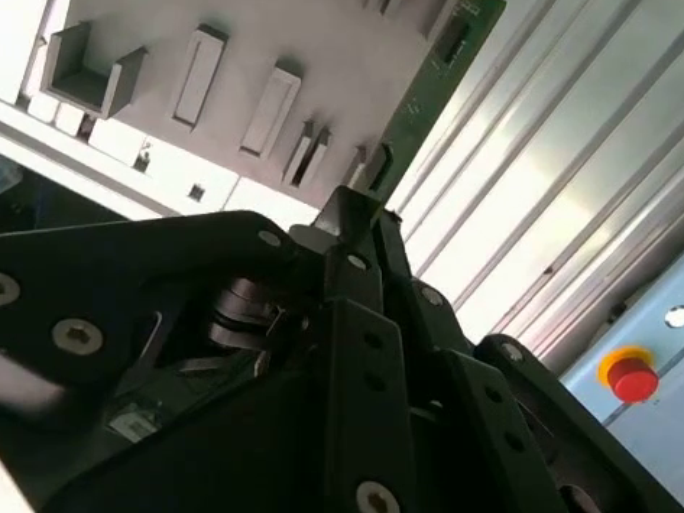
**Question:** To put the red button seen at (631, 376) dead centre, is aiming the camera a bit more to the left the correct fix?
**Answer:** no

**Question:** With x growing to the right, is centre_x minus the red button seen at (631, 376)'s x greater than zero?
**Answer:** no

**Question:** If the grey slot holder seen at (100, 94) must leave the photo by the nearest side, which way does it travel, left or right?
**Answer:** left

